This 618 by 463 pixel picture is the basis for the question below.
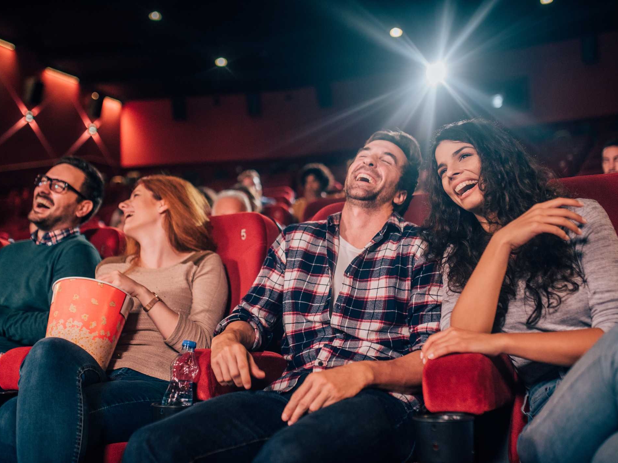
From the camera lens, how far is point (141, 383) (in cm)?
127

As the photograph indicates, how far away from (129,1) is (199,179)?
3.01 m

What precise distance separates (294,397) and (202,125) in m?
8.24

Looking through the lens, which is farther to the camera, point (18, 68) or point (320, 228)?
point (18, 68)

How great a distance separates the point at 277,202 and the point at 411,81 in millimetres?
4292

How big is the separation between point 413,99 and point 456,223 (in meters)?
7.21

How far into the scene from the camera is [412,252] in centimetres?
129

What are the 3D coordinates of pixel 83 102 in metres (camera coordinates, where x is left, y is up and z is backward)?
(3.37, 1.92, -7.95)

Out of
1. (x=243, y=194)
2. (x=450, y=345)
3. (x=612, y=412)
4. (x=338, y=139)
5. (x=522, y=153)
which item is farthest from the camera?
(x=338, y=139)

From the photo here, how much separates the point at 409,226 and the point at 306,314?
0.35 m

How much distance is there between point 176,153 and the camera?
8799 mm

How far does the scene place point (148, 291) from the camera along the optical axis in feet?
4.51

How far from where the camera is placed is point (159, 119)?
29.0 feet

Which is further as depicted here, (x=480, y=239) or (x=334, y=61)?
(x=334, y=61)

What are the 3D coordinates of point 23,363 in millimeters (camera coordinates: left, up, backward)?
(617, -286, -1150)

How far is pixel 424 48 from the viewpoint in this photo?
7.23 meters

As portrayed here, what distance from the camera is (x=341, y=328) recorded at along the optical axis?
1238 mm

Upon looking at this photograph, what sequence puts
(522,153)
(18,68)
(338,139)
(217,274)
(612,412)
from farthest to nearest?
(338,139) > (18,68) > (217,274) > (522,153) > (612,412)

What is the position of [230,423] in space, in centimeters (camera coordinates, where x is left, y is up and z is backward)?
(14, -35, -97)

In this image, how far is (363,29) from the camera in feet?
21.9

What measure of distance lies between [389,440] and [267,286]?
1.70 feet

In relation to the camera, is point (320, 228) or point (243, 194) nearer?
point (320, 228)

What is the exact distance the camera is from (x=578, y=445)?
79cm
